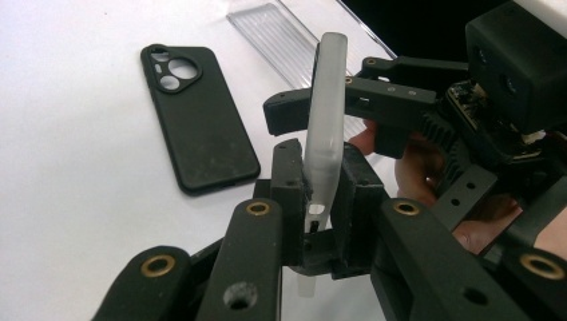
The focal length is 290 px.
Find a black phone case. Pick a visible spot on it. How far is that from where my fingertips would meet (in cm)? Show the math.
Where the fingertips would meet: pixel (309, 165), depth ≈ 11.2 cm
Black phone case: pixel (215, 163), depth ≈ 26.2 cm
Ahead = object depth - fingertip depth = 26.2 - 11.2 = 15.0 cm
Right of the fingertips ≈ -7.1 cm
Down from the fingertips ≈ 0.1 cm
Distance = √(ahead² + right² + down²) = √(15.0² + (-7.1)² + 0.1²) = 16.6 cm
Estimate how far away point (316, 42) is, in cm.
42.2
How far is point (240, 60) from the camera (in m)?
0.348
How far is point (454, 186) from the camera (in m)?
0.110
